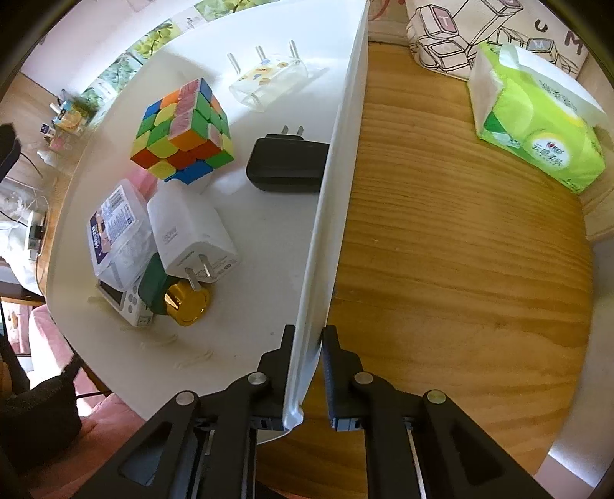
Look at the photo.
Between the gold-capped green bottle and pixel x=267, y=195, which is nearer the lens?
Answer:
the gold-capped green bottle
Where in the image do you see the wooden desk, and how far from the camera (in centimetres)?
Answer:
x=460, y=269, 14.3 cm
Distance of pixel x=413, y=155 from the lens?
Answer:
15.6 cm
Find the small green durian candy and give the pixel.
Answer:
The camera can't see the small green durian candy from here.
